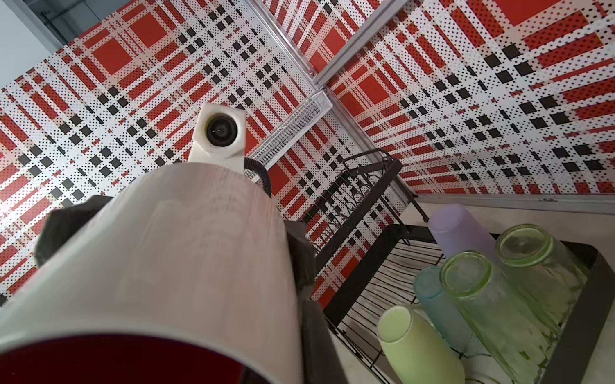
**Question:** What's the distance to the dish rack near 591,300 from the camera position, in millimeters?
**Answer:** 350 mm

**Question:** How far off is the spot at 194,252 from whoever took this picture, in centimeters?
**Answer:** 6.9 cm

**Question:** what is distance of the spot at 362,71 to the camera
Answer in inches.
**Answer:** 27.1 in

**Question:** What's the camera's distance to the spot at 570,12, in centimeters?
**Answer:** 36.3 cm

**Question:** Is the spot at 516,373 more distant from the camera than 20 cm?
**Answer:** yes

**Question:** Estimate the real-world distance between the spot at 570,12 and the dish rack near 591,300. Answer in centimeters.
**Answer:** 33.5 cm

